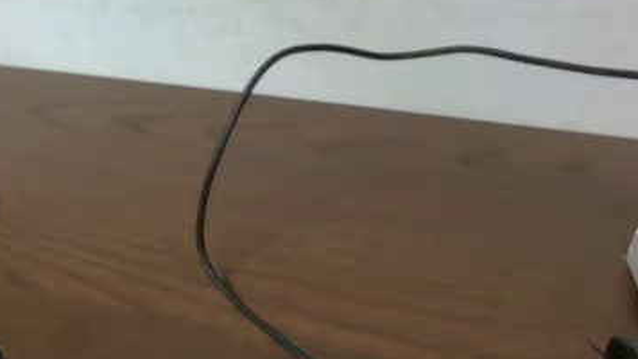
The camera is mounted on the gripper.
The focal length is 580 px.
- depth of pixel 560,24
Reply in plain English.
- 52 cm.
- What's the distance from my viewpoint to pixel 538,140? Reply in plain English.
- 55 cm or so.
- What distance is pixel 235,268 from the camera at? Reply in plain English.
- 38 cm.
- Can you estimate how far pixel 552,352 is from pixel 129,300? Reply in plain English.
- It comes to 24 cm.
- Work out how far pixel 171,2 is from the camera's viewpoint. Reply in plain English.
- Looks like 60 cm.
- Pixel 560,24 is how far from pixel 626,230? Reply in plain English.
- Around 20 cm.
